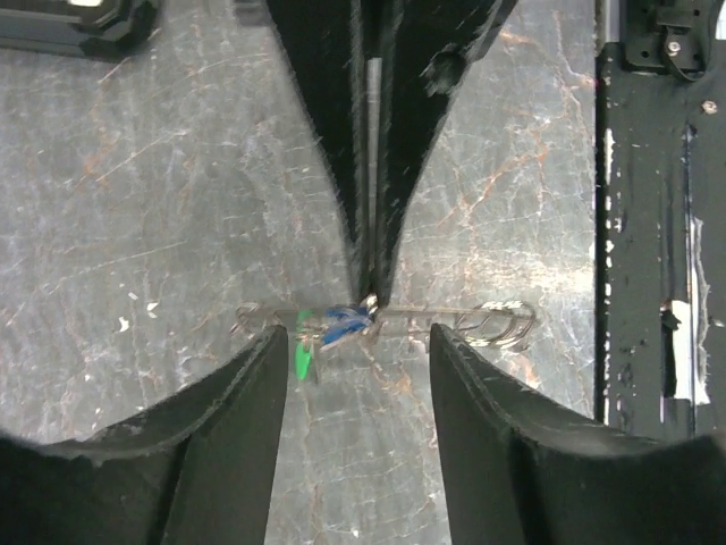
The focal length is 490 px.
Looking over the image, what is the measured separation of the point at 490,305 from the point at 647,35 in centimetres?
25.5

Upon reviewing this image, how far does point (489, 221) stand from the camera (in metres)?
0.37

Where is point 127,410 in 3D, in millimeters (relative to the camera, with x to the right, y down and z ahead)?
(-173, 101, 358)

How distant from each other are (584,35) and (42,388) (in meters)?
0.51

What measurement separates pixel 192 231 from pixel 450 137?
0.22 metres

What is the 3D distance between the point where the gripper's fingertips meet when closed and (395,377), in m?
0.21

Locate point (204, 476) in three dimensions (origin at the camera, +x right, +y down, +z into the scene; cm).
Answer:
(-2.3, 2.9, 7.0)

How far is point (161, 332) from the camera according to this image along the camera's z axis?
0.37m

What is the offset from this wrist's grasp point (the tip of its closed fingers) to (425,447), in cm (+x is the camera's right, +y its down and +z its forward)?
(4.6, 10.4, 19.5)

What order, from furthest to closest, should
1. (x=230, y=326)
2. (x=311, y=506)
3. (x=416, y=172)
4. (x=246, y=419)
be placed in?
(x=230, y=326), (x=311, y=506), (x=416, y=172), (x=246, y=419)

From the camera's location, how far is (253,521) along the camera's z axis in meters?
0.10

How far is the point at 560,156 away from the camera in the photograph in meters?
0.38

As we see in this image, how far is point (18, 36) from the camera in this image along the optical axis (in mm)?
395

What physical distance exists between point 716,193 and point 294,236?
322 mm

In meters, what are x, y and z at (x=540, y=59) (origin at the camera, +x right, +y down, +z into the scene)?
(0.145, -0.174, 0.399)

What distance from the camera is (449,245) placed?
0.37 metres

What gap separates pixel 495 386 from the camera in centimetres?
9.6

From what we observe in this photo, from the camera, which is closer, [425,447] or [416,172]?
[416,172]

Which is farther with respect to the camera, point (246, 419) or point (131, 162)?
point (131, 162)

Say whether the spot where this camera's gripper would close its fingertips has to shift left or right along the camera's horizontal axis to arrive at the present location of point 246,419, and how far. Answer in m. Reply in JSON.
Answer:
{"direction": "left", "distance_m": 0.020}

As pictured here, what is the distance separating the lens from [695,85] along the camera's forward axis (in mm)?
386

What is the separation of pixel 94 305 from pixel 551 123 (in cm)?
38.4

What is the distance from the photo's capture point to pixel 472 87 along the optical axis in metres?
0.40

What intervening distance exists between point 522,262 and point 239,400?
311mm

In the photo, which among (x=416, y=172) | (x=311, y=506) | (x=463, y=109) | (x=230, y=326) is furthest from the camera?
(x=463, y=109)

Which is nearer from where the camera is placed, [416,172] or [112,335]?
[416,172]

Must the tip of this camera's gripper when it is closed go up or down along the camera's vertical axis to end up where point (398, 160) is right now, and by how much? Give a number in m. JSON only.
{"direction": "up", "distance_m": 0.045}
